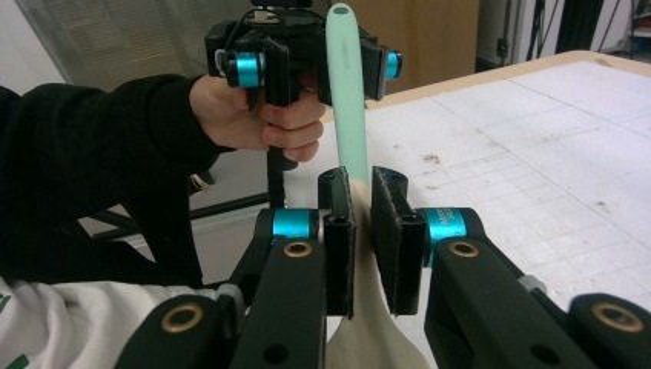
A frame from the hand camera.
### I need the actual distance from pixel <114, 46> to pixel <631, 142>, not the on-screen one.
About 281.6 cm apart.

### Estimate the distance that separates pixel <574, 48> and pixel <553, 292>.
Estimated: 138.7 cm.

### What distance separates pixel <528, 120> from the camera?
Somewhere near 41.0 cm.

